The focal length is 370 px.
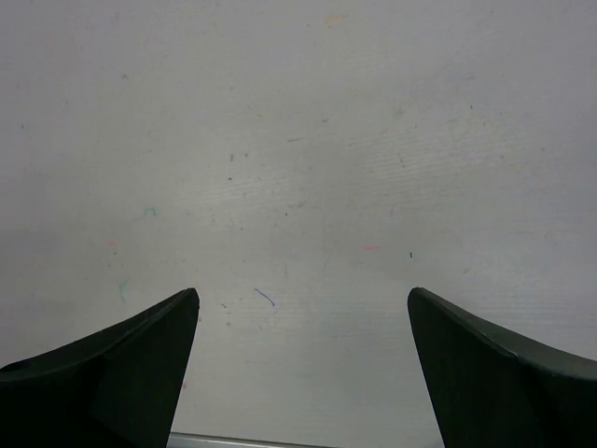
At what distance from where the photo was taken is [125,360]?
0.090 meters

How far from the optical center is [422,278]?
29.2 cm

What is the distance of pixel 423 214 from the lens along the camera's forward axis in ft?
0.955

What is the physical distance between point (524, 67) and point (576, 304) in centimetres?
17.6

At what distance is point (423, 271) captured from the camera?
292mm

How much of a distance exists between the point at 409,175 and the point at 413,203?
23 millimetres

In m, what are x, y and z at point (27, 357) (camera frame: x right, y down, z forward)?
(-0.329, 0.150, 0.428)

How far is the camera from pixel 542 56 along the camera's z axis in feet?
0.866

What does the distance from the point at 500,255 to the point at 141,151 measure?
346 millimetres

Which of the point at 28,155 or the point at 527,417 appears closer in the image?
the point at 527,417

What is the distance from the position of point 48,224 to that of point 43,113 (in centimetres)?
12.8

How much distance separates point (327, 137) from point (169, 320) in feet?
0.767

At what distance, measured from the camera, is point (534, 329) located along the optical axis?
26.8 centimetres

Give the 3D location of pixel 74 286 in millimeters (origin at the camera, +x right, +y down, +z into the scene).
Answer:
(-259, 63, 406)

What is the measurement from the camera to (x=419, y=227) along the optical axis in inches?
11.51

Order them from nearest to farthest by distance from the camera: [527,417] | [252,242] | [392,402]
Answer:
[527,417] < [392,402] < [252,242]

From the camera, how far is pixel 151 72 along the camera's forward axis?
14.54 inches

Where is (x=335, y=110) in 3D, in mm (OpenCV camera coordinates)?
(25, -101, 312)

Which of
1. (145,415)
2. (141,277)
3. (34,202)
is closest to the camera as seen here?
(145,415)

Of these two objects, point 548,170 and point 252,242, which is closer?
point 548,170

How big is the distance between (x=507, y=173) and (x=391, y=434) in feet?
0.750

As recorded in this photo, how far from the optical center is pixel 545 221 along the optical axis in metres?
0.265

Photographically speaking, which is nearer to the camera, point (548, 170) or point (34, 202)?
point (548, 170)
